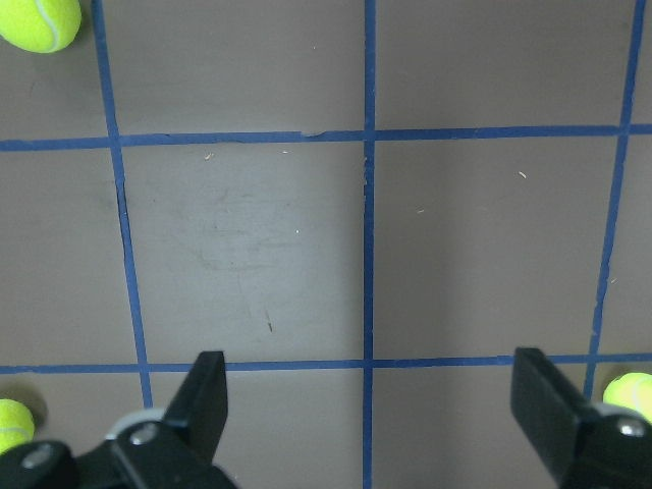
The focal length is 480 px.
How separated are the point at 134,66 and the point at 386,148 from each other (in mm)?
240

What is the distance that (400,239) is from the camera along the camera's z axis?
1.547ft

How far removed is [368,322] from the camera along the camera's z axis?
49.5cm

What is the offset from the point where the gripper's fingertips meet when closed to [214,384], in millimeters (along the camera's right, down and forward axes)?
(-44, 0, -29)

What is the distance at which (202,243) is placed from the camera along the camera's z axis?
18.57 inches

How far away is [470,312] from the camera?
0.492 meters

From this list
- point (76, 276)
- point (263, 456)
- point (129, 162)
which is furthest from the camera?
point (263, 456)

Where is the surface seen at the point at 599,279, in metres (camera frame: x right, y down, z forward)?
(0.269, 0.038, 0.484)

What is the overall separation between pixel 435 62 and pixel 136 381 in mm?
443

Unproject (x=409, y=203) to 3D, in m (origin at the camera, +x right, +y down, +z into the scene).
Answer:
(0.072, -0.038, 0.462)

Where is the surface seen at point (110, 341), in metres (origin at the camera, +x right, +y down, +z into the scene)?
(-0.235, 0.104, 0.498)

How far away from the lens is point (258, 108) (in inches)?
17.25

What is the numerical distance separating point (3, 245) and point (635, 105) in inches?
24.45

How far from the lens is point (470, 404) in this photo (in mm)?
521

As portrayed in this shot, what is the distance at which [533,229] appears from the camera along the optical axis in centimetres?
47.0

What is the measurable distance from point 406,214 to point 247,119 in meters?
0.176

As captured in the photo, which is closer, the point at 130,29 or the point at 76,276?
the point at 130,29

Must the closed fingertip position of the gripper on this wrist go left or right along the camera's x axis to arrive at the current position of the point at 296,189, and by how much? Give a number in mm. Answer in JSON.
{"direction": "left", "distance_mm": 48}

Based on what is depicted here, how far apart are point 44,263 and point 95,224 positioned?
6.9 cm

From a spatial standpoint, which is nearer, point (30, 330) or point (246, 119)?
point (246, 119)

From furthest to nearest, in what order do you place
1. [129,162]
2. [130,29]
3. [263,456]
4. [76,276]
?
[263,456] → [76,276] → [129,162] → [130,29]

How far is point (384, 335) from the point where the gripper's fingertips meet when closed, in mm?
347

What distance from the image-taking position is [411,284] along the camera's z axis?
1.588ft

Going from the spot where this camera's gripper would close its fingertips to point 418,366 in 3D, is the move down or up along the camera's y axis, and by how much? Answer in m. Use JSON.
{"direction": "down", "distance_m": 0.093}

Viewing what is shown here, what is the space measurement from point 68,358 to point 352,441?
0.319 m

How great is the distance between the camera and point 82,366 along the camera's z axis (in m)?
0.506

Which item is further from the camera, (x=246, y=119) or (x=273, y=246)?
(x=273, y=246)
